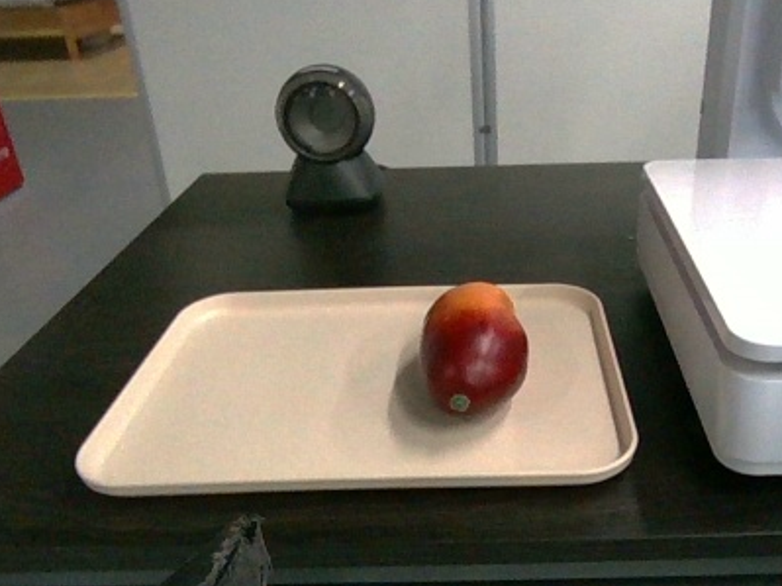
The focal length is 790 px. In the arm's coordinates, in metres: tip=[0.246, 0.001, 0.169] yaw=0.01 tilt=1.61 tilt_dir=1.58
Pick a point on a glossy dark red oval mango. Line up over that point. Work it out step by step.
Glossy dark red oval mango: at (475, 347)
Going straight down, the gripper lands: below the picture
Offset right in the picture ≈ -0.026 m
Offset up in the picture ≈ 0.312 m
Picture right, in the arm's axes = (cos(yaw), sin(yaw)) = (cos(0.01), sin(0.01)) = (1.000, 0.010)
Picture up, in the arm's axes = (-sin(yaw), cos(yaw)) = (-0.010, 1.000)
Move = offset right × picture right + offset up × picture up = -0.026 × (1.000, 0.010) + 0.312 × (-0.010, 1.000) = (-0.029, 0.312) m
Target = tip + move = (0.246, 0.001) + (-0.029, 0.312) = (0.217, 0.313) m
Distance to move = √((-0.029)² + 0.312²) = 0.313 m
Lined up to begin with (within 0.02 m)? 0.313 ≥ 0.02, so no
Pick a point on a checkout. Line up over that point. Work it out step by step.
Checkout: at (22, 469)
Going straight down, the gripper lands: below the picture
Offset right in the picture ≈ -0.279 m
Offset up in the picture ≈ 0.278 m
Picture right, in the arm's axes = (cos(yaw), sin(yaw)) = (cos(0.01), sin(0.01)) = (1.000, 0.010)
Picture up, in the arm's axes = (-sin(yaw), cos(yaw)) = (-0.010, 1.000)
Move = offset right × picture right + offset up × picture up = -0.279 × (1.000, 0.010) + 0.278 × (-0.010, 1.000) = (-0.282, 0.275) m
Target = tip + move = (0.246, 0.001) + (-0.282, 0.275) = (-0.036, 0.276) m
Distance to move = √((-0.282)² + 0.275²) = 0.394 m
Lined up to begin with (within 0.02 m)? 0.394 ≥ 0.02, so no
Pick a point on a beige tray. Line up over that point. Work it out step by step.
Beige tray: at (257, 402)
Going straight down, the gripper lands: below the picture
Offset right in the picture ≈ -0.161 m
Offset up in the picture ≈ 0.334 m
Picture right, in the arm's axes = (cos(yaw), sin(yaw)) = (cos(0.01), sin(0.01)) = (1.000, 0.010)
Picture up, in the arm's axes = (-sin(yaw), cos(yaw)) = (-0.010, 1.000)
Move = offset right × picture right + offset up × picture up = -0.161 × (1.000, 0.010) + 0.334 × (-0.010, 1.000) = (-0.164, 0.332) m
Target = tip + move = (0.246, 0.001) + (-0.164, 0.332) = (0.082, 0.333) m
Distance to move = √((-0.164)² + 0.332²) = 0.370 m
Lined up to begin with (within 0.02 m)? 0.370 ≥ 0.02, so no
